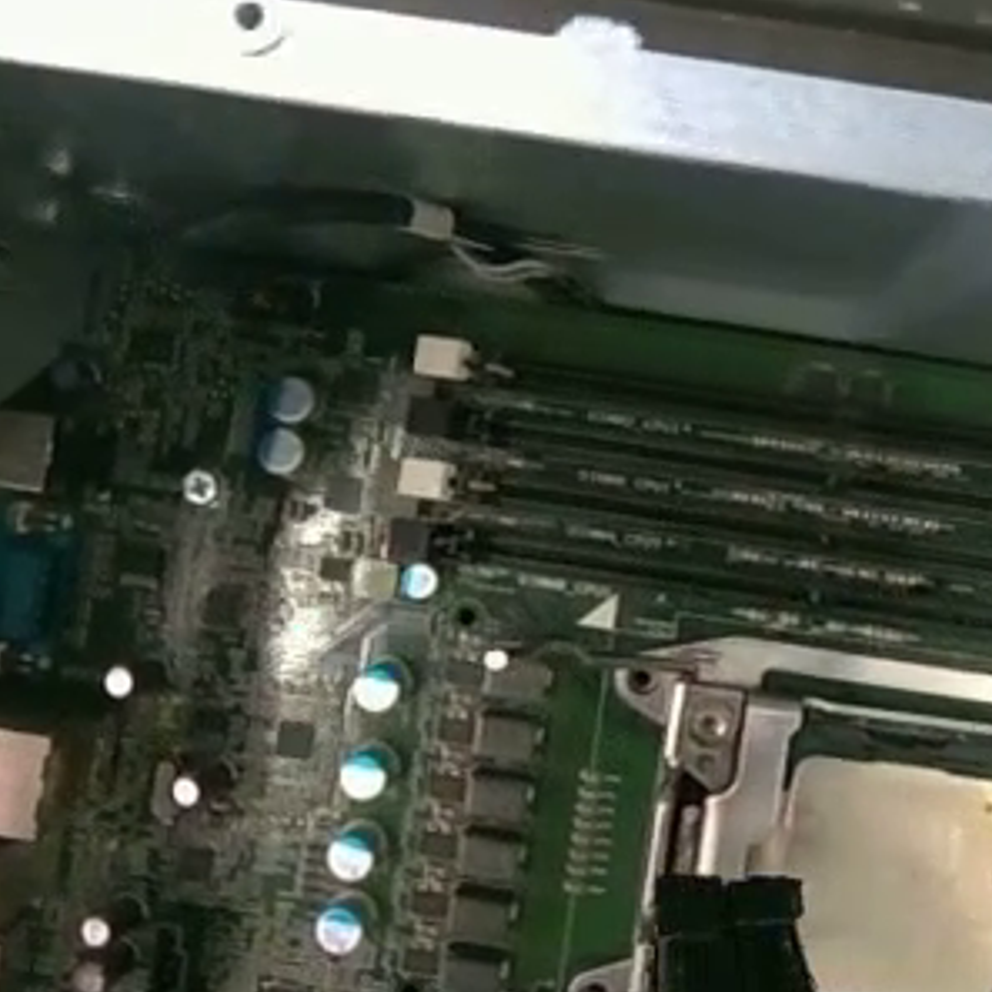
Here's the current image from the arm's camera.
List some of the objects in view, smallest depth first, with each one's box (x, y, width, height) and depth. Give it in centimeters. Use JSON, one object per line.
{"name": "blue silver capacitor", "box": [314, 895, 60, 64], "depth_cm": 22.2}
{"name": "blue silver capacitor", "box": [324, 822, 60, 63], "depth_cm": 22.3}
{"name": "blue silver capacitor", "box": [337, 745, 60, 60], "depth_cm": 22.3}
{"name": "blue silver capacitor", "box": [351, 658, 60, 60], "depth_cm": 22.4}
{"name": "blue silver capacitor", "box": [254, 428, 53, 50], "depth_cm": 22.6}
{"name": "blue silver capacitor", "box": [264, 377, 53, 51], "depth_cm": 22.7}

